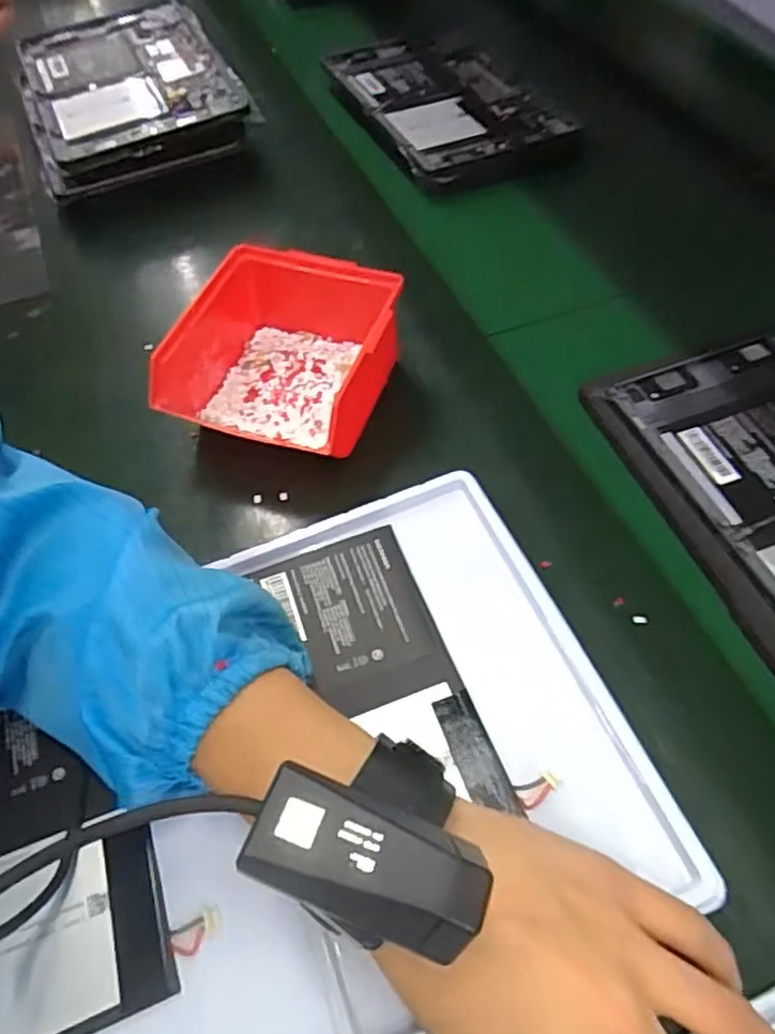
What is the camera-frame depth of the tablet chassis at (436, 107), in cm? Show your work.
Edges: (324, 60), (579, 148)
Actual size parallel to the image plane ≈ 27.0 cm
Size in the image = √((579 - 324)² + (148 - 60)²) = 270 px
Focal length ≈ 660 px
Distance from the camera = focal length × actual size / size in the image = 660 × 27.0 / 270 = 66.0 cm
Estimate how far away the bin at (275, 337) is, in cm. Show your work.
Edges: (174, 323), (392, 372)
Actual size parallel to the image plane ≈ 14.4 cm
Size in the image = √((392 - 174)² + (372 - 323)²) = 223 px
Distance from the camera = focal length × actual size / size in the image = 660 × 14.4 / 223 = 42.6 cm
